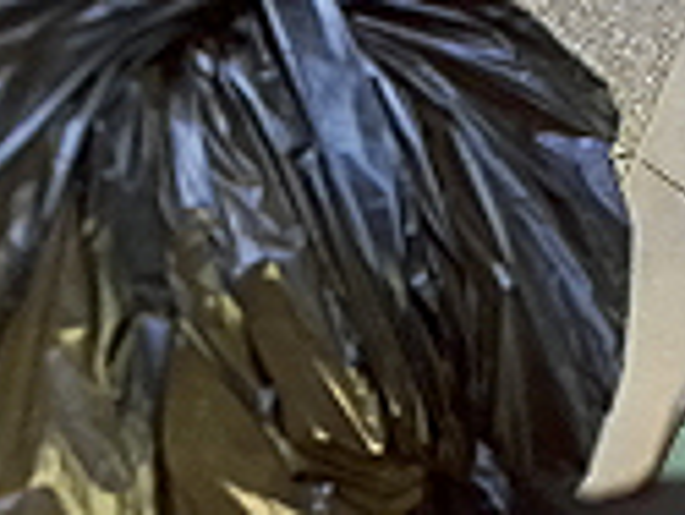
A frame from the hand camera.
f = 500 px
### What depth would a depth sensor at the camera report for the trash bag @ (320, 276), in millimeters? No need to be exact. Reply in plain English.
About 130 millimeters.

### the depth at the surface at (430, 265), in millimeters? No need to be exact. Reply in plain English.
139 millimeters from the camera.

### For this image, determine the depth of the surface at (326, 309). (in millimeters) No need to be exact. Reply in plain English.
It's about 129 millimeters away.

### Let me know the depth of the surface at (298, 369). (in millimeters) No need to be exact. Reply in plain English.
Approximately 128 millimeters.

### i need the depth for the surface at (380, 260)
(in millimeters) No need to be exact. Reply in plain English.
132 millimeters, roughly.

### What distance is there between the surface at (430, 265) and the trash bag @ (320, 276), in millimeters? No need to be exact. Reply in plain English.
Approximately 32 millimeters.

